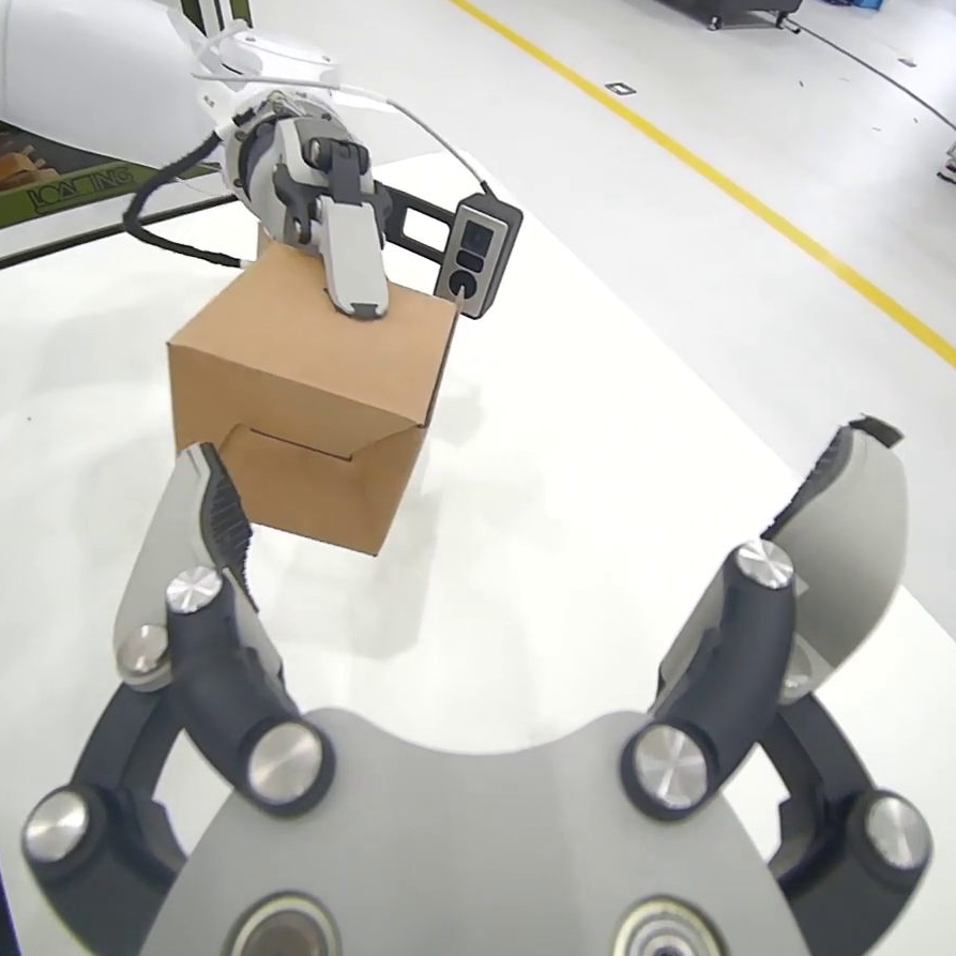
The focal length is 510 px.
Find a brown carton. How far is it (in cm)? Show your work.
Position in the image: (316, 403)
Edge pixels: (169, 350), (424, 436)
Size in pixels = √((424 − 169)² + (436 − 350)²) = 269 px
True size ≈ 8.4 cm
Depth = focal length × true size / size in pixels = 510 × 8.4 / 269 = 15.9 cm
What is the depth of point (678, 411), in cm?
47.8
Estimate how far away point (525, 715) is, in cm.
32.0
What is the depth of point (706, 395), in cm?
49.2
